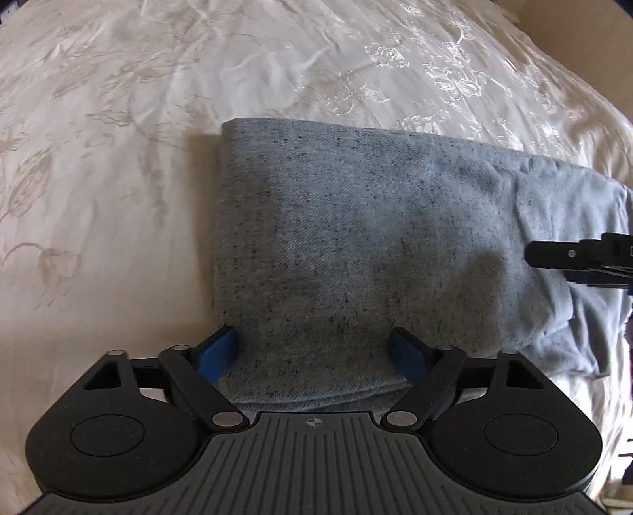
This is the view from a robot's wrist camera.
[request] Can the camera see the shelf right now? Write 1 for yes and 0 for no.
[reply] 0
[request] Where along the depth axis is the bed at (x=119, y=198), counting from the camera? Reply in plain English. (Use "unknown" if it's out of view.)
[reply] Relative to the camera, the bed at (x=119, y=198) sits at a depth of 0.141 metres.
